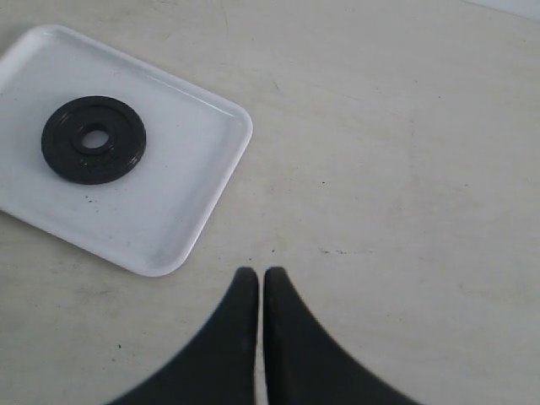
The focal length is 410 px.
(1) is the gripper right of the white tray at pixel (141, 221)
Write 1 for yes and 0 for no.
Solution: 1
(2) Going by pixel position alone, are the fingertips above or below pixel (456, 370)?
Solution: In the 2D image, the fingertips are above pixel (456, 370).
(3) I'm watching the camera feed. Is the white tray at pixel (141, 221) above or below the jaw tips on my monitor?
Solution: In the frame, the white tray at pixel (141, 221) is above the jaw tips.
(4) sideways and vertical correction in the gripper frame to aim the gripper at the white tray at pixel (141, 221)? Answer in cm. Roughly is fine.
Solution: You'd move 11 centimetres left and 9 centimetres down.
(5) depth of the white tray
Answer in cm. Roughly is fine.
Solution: The white tray sits about 37 centimetres away.
